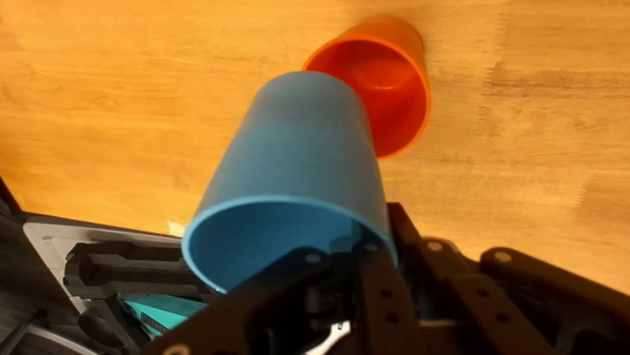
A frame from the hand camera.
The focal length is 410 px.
1. Between the spot at pixel (487, 193) and the spot at pixel (568, 179), how far is it in centimetres? A rough figure will do.
About 6 cm.
2. Which is closer: the blue cup seen at (297, 149), the spot at pixel (568, 179)?
The blue cup seen at (297, 149), by the look of it.
3. How far into the scene is the spot at pixel (138, 45), counting from the camera in centimetres? A rough figure will do.
Somewhere near 36 cm.
4. Work out how far the spot at pixel (487, 193) is from the camera's viewpoint. Report lengths in centimetres. A rough figure will do.
I'd estimate 34 cm.
5. Distance between the spot at pixel (354, 335) and the blue cup seen at (297, 149) please
Report lengths in centimetres. A rough figure will do.
My estimate is 7 cm.
